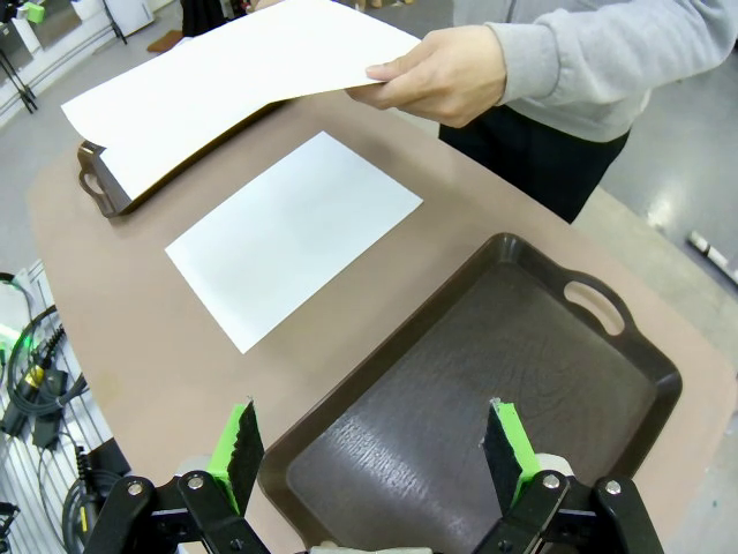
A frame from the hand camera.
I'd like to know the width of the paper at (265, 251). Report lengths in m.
0.263
